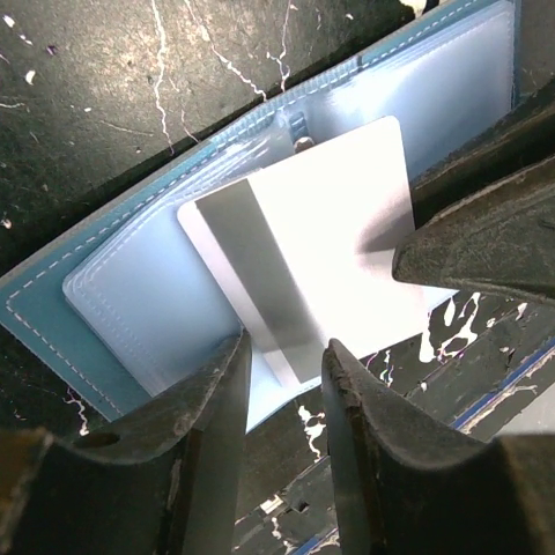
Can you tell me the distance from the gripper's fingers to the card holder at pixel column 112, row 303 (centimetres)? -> Approximately 5.1 centimetres
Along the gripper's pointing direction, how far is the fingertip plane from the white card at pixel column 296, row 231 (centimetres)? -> Approximately 1.0 centimetres
